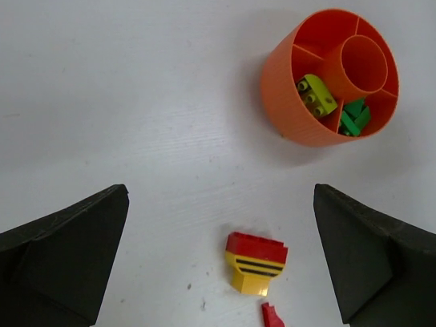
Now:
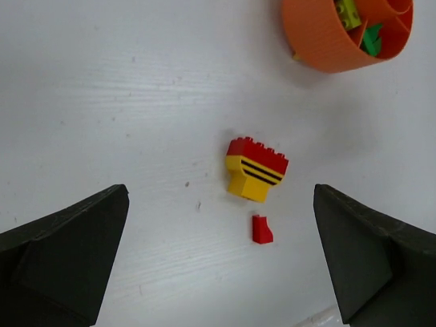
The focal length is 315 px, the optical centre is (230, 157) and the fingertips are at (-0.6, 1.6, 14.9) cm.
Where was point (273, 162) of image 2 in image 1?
[271, 253]
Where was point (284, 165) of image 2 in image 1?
[284, 253]
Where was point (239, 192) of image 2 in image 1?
[240, 290]
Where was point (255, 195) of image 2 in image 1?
[256, 291]
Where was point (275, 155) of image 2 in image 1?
[272, 246]
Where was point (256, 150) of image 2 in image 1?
[251, 245]
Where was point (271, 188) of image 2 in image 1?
[272, 280]
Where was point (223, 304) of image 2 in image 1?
out of view
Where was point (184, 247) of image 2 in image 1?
out of view
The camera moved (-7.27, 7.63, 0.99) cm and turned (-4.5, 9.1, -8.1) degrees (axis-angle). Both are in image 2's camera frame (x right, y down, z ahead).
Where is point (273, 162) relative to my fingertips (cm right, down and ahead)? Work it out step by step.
Same point in image 1: (271, 253)
Lens distortion: small
With the camera's turn undone = (271, 253) rotated by (4.5, -9.1, 8.1) degrees = (209, 227)
Shift in y = 227 - 162 = 65 px
Pixels from centre = 227 - 157 = 70 px
Depth = (focal length * move down - pixels from centre * move ahead) / shift = (315 * 7.63 - 70 * 0.99) / 65 = (2403.45 - 69.3) / 65 = 2334.15 / 65 = 35.9 cm
Right of the camera = (x - centre x) * depth / focal length = (273 - 230) * 35.9 / 315 = 4.9 cm
Down from the camera = (y - centre y) * depth / focal length = (162 - 157) * 35.9 / 315 = 0.6 cm
From the fingertips = (right, down, depth) - fingertips = (4.9, 0.6, 35.9) - (-0.6, 1.6, 14.9) = (5.5, -1.0, 21.0) cm
Between the fingers? no
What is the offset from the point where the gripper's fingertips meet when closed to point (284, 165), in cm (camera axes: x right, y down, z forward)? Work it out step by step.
Same point in image 1: (284, 253)
Lens distortion: small
With the camera's turn undone = (284, 253) rotated by (4.5, -9.1, 8.1) degrees = (221, 229)
Shift in y = 229 - 165 = 64 px
Pixels from centre = 229 - 157 = 72 px
Depth = (focal length * move down - pixels from centre * move ahead) / shift = (315 * 7.63 - 72 * 0.99) / 64 = (2403.45 - 71.28) / 64 = 2332.17 / 64 = 36.4 cm
Right of the camera = (x - centre x) * depth / focal length = (284 - 230) * 36.4 / 315 = 6.2 cm
Down from the camera = (y - centre y) * depth / focal length = (165 - 157) * 36.4 / 315 = 0.9 cm
From the fingertips = (right, down, depth) - fingertips = (6.2, 0.9, 36.4) - (-0.6, 1.6, 14.9) = (6.8, -0.7, 21.5) cm
Between the fingers? no
